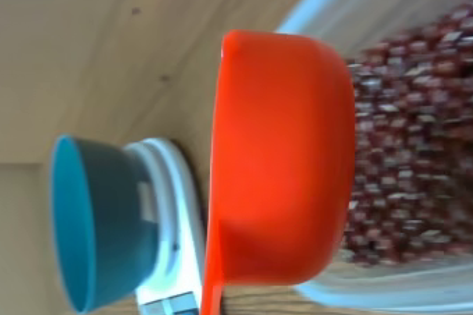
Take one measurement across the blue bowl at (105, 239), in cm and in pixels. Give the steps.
Physical size ≈ 13.8 cm
Edges: (93, 143), (113, 302)
Apparent size = √((113 - 93)² + (302 - 143)²) = 160 px
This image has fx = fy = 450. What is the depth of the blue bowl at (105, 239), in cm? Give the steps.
Distance = focal length · physical size / apparent size = 450 · 13.8 / 160 = 38.8 cm
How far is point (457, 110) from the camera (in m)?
0.164
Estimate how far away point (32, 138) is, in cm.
98.0
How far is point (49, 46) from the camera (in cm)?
65.1
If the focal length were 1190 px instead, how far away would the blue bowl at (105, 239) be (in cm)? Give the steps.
Distance = focal length · physical size / apparent size = 1190 · 13.8 / 160 = 102.6 cm
